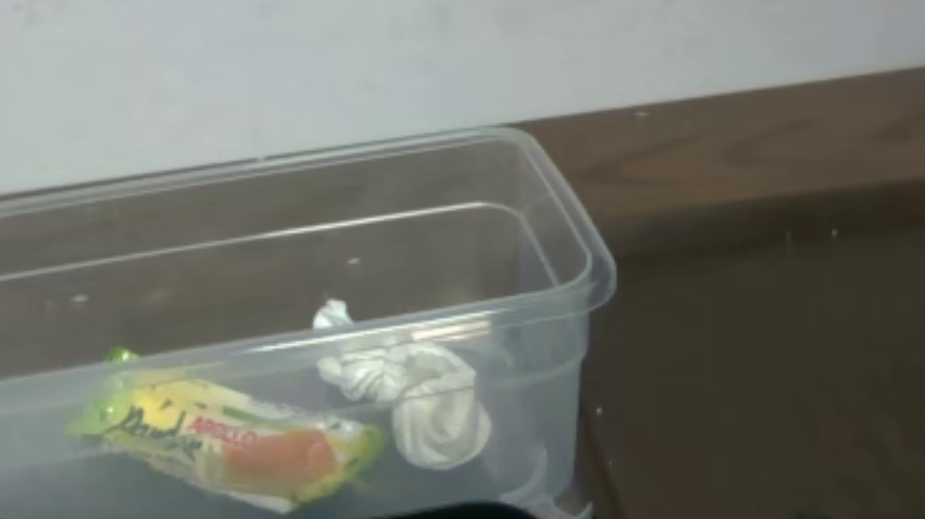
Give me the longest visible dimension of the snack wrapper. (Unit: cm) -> 8.9
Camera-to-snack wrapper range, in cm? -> 26.4
